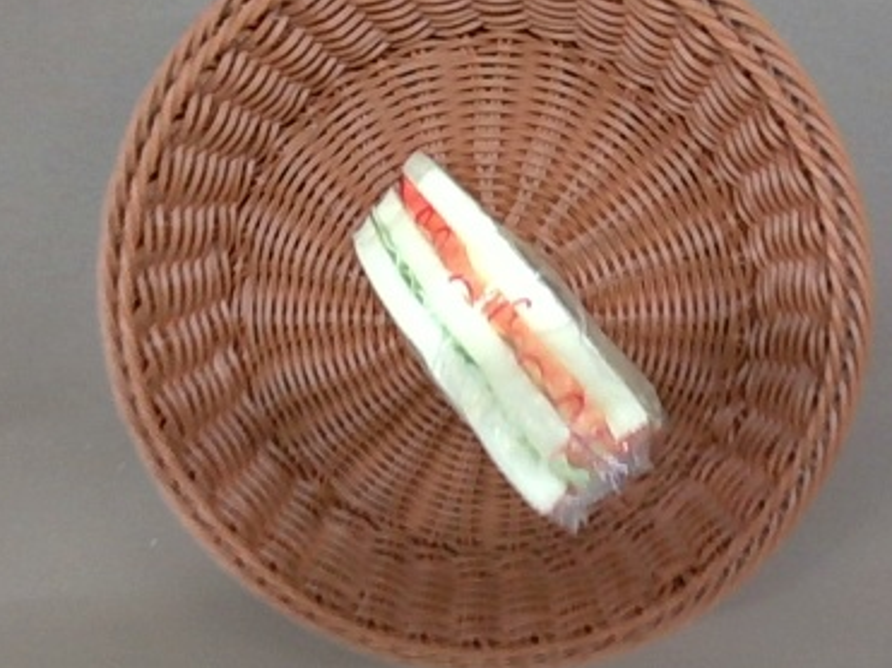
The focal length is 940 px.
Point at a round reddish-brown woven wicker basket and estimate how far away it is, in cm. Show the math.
Pixel: (587, 78)
Endpoints: (146, 453), (825, 114)
Size in the image = sqrt((825 - 146)^2 + (453 - 114)^2) = 759 px
Physical size: about 28.8 cm
Depth = focal length * physical size / size in the image = 940 * 28.8 / 759 = 35.7 cm
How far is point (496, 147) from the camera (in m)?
0.373
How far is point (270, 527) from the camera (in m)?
0.396
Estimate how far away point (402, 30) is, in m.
0.357
